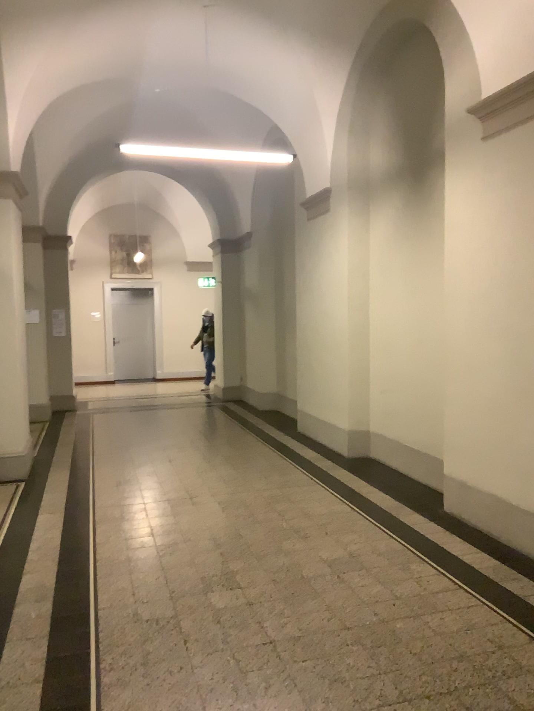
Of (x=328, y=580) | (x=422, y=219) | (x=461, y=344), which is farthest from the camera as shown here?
(x=422, y=219)

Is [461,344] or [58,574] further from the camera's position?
[461,344]

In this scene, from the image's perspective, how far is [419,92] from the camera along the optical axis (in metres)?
4.75

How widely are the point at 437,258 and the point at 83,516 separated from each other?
3418mm

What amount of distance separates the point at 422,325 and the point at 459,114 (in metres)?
1.62

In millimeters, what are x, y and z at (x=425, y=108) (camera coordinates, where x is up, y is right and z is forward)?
(1887, 1257, 4672)

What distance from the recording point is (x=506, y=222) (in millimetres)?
3916

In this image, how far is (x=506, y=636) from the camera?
9.52 ft

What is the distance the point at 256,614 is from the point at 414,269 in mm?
2962

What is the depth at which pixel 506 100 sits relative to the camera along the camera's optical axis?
151 inches

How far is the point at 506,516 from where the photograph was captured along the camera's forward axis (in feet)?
12.9

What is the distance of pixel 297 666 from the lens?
267 cm

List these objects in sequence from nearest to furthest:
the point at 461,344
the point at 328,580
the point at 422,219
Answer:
the point at 328,580 → the point at 461,344 → the point at 422,219

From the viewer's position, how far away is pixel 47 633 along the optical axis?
2.97 m

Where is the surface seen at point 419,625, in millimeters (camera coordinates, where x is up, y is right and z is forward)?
(-1403, 779, 3000)

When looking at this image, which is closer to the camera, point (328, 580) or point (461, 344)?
point (328, 580)

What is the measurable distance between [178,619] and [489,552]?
6.75 ft

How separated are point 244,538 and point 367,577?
97 centimetres

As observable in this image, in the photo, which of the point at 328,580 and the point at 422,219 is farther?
the point at 422,219

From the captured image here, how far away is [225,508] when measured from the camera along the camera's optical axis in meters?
4.80

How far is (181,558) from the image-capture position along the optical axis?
386 cm

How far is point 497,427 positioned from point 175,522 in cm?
244

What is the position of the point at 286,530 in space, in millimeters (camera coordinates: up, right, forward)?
(-1325, 149, 4297)
